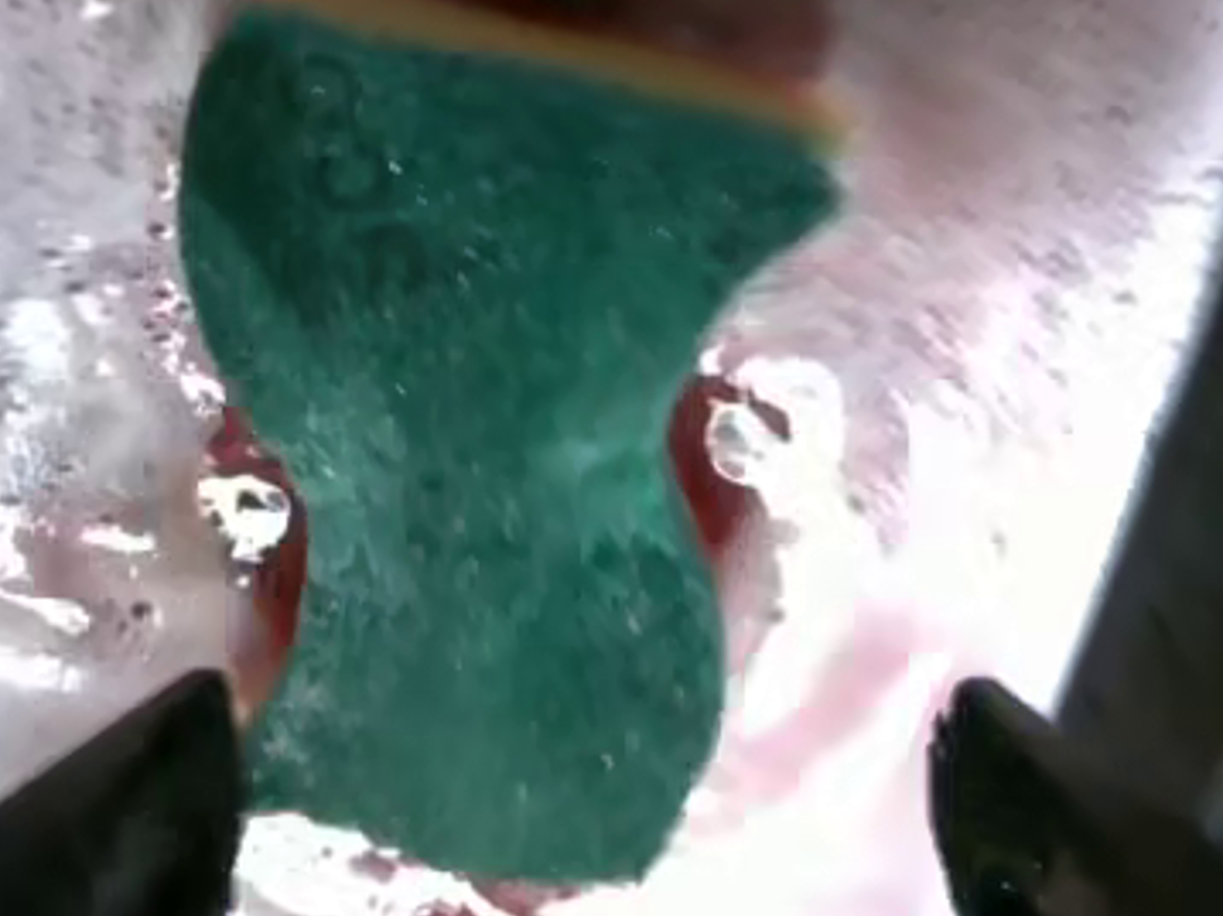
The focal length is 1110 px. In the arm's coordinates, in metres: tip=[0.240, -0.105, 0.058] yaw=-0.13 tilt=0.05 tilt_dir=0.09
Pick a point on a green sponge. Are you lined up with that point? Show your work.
Green sponge: pixel (493, 189)
Spot straight below the gripper: (566, 479)
Error right in the image ~ -0.008 m
Error up in the image ~ 0.036 m
Image right, in the arm's axes = (cos(yaw), sin(yaw)) = (cos(-0.13), sin(-0.13)) = (0.992, -0.130)
Image up, in the arm's axes = (-sin(yaw), cos(yaw)) = (0.130, 0.992)
Move = error right * image right + error up * image up = -0.008 * (0.992, -0.130) + 0.036 * (0.130, 0.992) = (-0.003, 0.037) m
Goal = tip + move = (0.240, -0.105) + (-0.003, 0.037) = (0.237, -0.068) m
Distance to move = sqrt((-0.003)**2 + 0.037**2) = 0.037 m
Lined up (within 0.02 m)? 0.037 >= 0.02, so no
